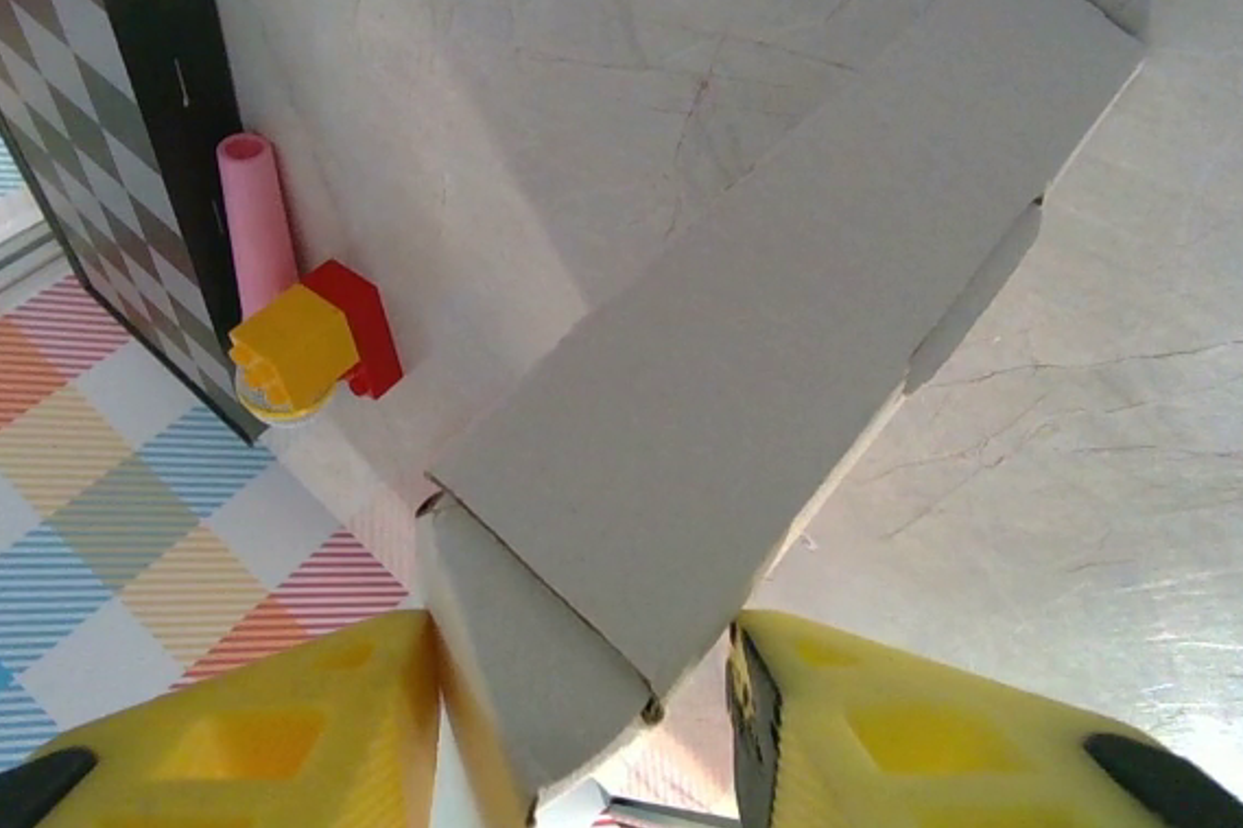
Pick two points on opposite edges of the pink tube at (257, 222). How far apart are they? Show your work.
Real size ≈ 2.5 cm
Opposite edges: (228, 228), (286, 218)
Apparent size = √((286 - 228)² + (228 - 218)²) = 59 px
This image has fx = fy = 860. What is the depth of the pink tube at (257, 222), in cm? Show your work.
Distance = focal length · real size / apparent size = 860 · 2.5 / 59 = 36.4 cm
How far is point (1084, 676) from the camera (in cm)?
23.4
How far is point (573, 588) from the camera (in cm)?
8.2
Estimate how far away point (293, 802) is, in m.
0.057
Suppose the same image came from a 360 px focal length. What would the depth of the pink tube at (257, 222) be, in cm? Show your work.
Distance = focal length · real size / apparent size = 360 · 2.5 / 59 = 15.3 cm
